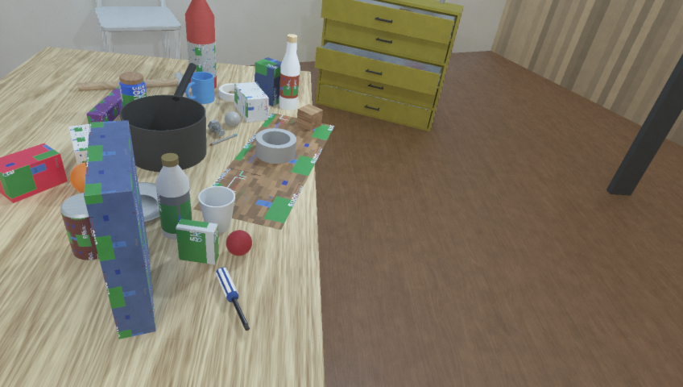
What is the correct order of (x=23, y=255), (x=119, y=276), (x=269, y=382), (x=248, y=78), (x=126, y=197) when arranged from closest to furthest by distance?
(x=126, y=197)
(x=119, y=276)
(x=269, y=382)
(x=23, y=255)
(x=248, y=78)

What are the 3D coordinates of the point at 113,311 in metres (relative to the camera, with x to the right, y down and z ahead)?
(-0.347, 0.180, 0.698)

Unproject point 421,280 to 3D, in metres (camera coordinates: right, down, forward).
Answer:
(0.334, 0.364, 1.907)

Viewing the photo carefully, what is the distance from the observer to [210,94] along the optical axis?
4.738 ft

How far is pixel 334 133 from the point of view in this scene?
9.414ft

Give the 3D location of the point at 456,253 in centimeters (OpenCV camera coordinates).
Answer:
(52.1, 27.2, 207.7)

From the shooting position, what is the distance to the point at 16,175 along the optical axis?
945mm

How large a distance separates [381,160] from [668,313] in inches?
60.53

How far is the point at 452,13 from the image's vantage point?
8.649 feet

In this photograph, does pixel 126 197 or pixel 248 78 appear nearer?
pixel 126 197

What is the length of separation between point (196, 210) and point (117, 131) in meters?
0.34

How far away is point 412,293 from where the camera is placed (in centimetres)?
184.5

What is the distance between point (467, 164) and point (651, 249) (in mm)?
1030

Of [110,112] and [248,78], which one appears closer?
[110,112]

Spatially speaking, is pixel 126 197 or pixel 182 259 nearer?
pixel 126 197

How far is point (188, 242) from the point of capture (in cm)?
86.4

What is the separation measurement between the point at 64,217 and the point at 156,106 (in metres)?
0.49

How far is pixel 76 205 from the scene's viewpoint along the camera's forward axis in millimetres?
818

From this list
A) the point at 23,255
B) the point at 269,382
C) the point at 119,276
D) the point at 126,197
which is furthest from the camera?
the point at 23,255

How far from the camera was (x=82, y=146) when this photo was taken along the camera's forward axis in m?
1.03

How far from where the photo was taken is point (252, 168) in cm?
118.5

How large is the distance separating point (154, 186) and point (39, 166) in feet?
0.76

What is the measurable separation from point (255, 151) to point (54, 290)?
0.59 m
